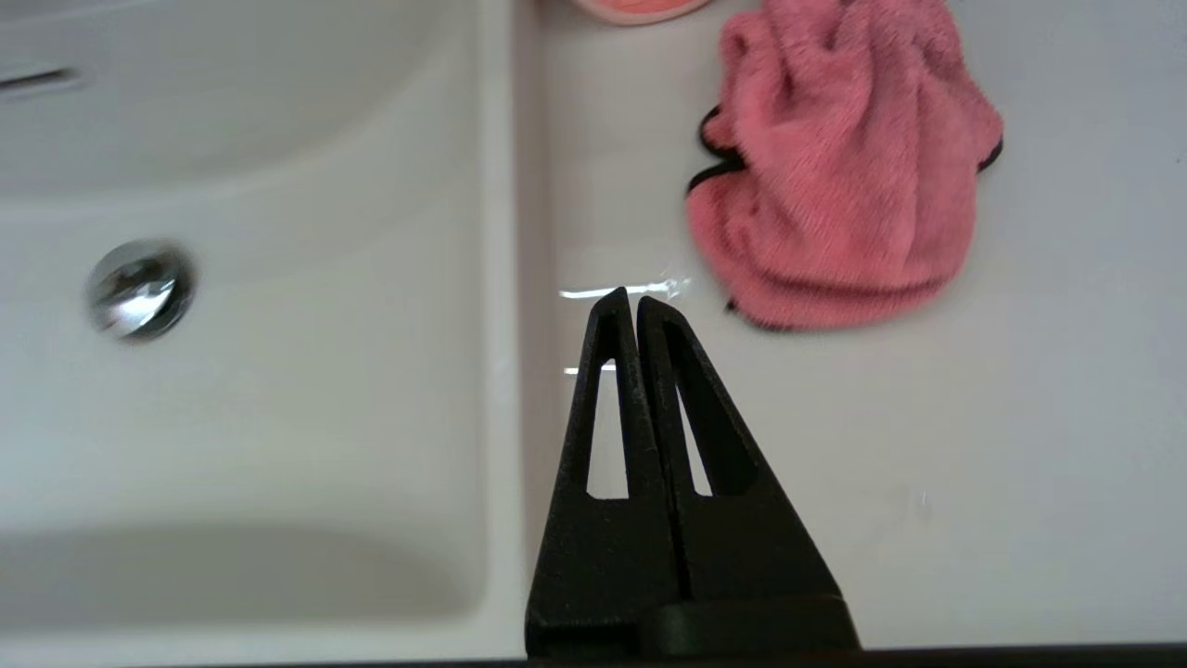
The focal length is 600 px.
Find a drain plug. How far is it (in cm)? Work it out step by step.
Location: (142, 276)
Opposite edges: (139, 241), (139, 340)
Apparent size = 340 − 241 = 99 px
True size ≈ 7.1 cm
Distance = focal length × true size / apparent size = 600 × 7.1 / 99 = 43.0 cm
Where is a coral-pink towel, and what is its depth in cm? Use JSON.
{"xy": [850, 128], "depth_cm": 23.2}
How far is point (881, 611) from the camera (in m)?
0.247
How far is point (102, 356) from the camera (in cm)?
41.5
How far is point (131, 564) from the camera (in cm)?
35.9
